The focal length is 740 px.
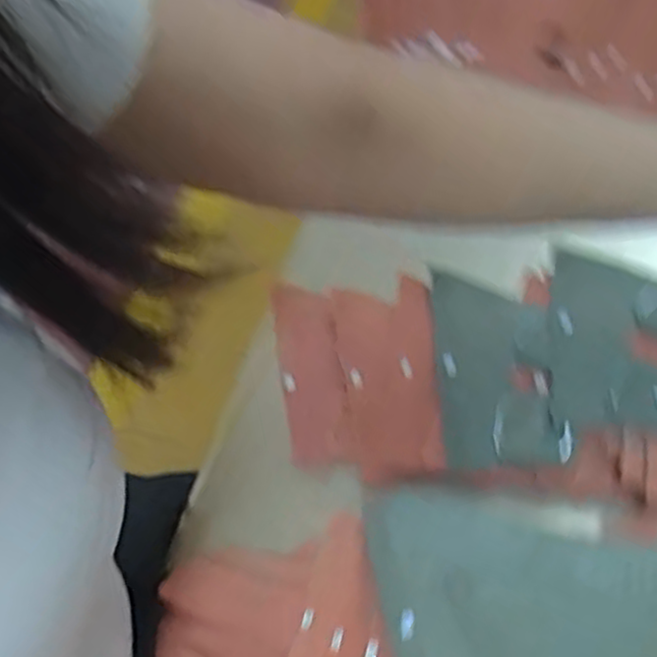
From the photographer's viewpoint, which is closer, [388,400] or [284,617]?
[284,617]

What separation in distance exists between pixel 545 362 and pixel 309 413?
15.8 centimetres

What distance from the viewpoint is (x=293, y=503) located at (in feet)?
1.493

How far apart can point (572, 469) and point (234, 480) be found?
21.7 cm

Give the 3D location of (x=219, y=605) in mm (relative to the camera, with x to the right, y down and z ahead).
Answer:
(-63, 158, 419)

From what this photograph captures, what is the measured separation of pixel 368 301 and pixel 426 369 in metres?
0.071

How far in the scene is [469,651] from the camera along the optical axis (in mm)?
331

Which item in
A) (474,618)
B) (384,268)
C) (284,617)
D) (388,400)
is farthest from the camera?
(384,268)

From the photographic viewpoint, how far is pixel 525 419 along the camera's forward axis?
1.405 ft

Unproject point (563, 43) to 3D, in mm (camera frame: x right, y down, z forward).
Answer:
(172, -200, 566)

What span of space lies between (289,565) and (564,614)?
16.6 centimetres

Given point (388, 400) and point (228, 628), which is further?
point (388, 400)

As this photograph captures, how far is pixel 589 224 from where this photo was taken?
488 millimetres

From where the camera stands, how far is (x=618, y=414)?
0.405 metres

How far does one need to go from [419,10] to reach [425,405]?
32.9 cm

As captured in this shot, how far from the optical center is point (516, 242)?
20.32 inches

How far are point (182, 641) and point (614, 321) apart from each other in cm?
32.2

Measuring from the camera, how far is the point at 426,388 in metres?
0.474

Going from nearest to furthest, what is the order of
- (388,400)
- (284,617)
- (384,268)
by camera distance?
(284,617), (388,400), (384,268)

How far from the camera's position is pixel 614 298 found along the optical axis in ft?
1.533

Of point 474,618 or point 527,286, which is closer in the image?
point 474,618

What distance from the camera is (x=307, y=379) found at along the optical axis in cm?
51.3

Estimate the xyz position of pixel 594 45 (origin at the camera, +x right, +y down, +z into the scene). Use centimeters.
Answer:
(19.5, -20.1, 56.4)
